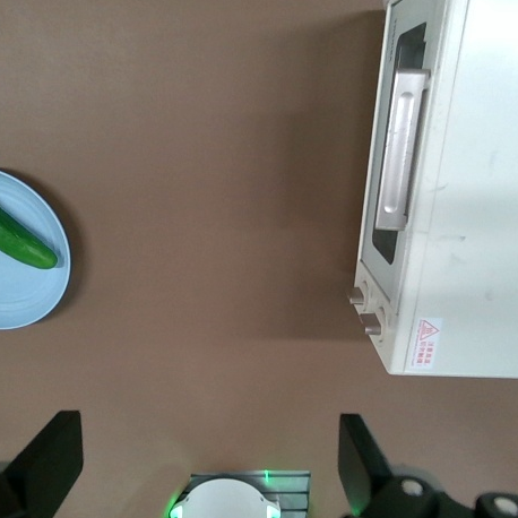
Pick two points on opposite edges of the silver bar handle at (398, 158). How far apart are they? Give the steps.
Real span: about 13.4 cm
Edges: (387, 230), (412, 69)
Span in pixels = sqrt((412 - 387)^2 + (230 - 69)^2) = 163 px
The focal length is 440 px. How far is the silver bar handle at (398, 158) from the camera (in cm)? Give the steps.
Depth = focal length * real span / span in pixels = 440 * 13.4 / 163 = 36.2 cm
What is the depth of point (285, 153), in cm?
55.2
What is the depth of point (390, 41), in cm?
46.8
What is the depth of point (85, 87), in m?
0.524
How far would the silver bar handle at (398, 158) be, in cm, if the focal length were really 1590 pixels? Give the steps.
Depth = focal length * real span / span in pixels = 1590 * 13.4 / 163 = 130.7 cm
